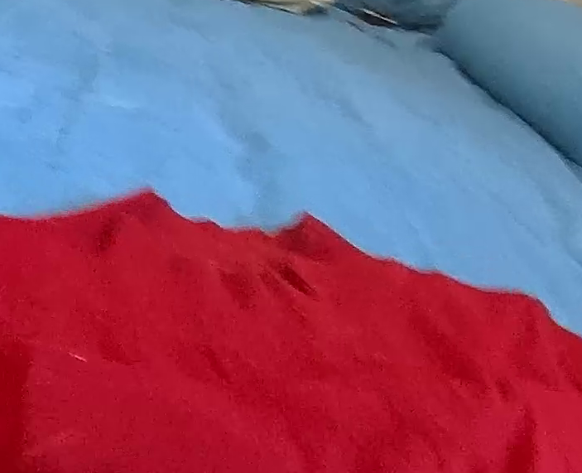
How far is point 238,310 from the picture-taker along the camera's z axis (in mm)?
226

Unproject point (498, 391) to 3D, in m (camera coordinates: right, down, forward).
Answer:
(0.088, 0.059, 0.242)

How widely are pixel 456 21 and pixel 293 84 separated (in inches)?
24.48

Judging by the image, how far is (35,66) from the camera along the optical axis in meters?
0.428

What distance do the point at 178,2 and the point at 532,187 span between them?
549 millimetres

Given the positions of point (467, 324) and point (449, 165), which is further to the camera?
point (449, 165)

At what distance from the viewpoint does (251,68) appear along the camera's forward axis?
0.597 metres

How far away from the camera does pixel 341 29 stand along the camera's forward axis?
102.4cm

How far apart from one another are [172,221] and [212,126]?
165 mm

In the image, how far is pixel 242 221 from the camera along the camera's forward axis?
0.312 metres

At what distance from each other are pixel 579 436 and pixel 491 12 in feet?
3.073

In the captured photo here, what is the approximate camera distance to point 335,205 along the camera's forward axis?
1.199 ft

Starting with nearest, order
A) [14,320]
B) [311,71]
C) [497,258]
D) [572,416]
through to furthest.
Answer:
[14,320] → [572,416] → [497,258] → [311,71]

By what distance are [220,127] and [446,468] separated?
290 millimetres

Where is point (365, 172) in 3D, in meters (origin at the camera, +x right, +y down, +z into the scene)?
(0.053, -0.046, 0.438)

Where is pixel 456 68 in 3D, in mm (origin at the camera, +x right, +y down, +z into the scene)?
(296, -301, 1041)

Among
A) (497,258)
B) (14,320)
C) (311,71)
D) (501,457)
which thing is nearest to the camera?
(14,320)

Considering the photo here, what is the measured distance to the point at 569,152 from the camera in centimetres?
76.6

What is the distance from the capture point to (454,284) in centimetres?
30.2

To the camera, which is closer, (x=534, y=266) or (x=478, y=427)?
(x=478, y=427)

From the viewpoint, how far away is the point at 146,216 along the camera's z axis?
0.264 m

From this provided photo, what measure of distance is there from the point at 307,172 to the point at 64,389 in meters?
0.271

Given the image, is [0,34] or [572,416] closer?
[572,416]
